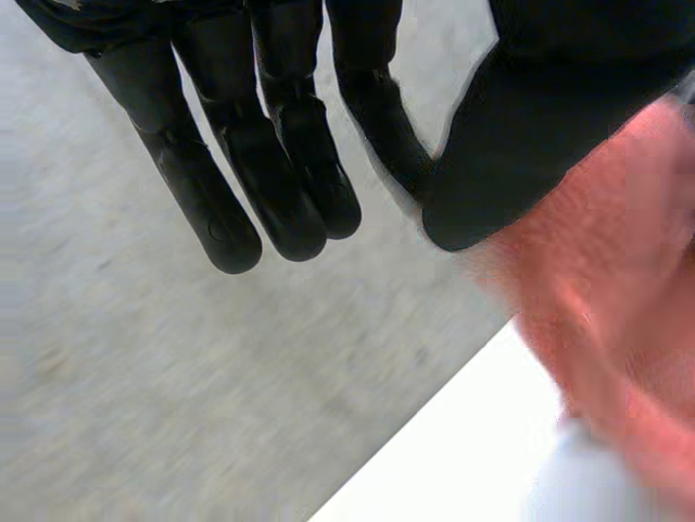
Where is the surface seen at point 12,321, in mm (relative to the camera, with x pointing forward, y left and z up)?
(555, 442, -74)

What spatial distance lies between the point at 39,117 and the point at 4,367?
34.8cm

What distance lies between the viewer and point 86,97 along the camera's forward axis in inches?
25.01

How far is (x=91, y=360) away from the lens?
582 mm

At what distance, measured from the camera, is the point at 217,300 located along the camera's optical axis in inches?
25.99

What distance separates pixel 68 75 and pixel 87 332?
0.38 metres

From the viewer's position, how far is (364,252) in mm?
772

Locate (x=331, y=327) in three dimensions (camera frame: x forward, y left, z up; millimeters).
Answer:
(724, 29, -107)

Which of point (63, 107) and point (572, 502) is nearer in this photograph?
point (572, 502)

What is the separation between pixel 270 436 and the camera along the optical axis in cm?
65.5

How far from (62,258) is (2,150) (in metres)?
0.17

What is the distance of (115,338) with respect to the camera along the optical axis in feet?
1.96

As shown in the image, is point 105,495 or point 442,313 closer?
point 105,495

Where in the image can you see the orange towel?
(619, 273)

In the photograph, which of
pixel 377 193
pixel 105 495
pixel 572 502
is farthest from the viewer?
pixel 377 193

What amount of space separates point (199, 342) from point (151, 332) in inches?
2.69

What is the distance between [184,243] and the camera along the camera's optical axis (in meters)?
0.66

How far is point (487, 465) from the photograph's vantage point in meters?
0.51
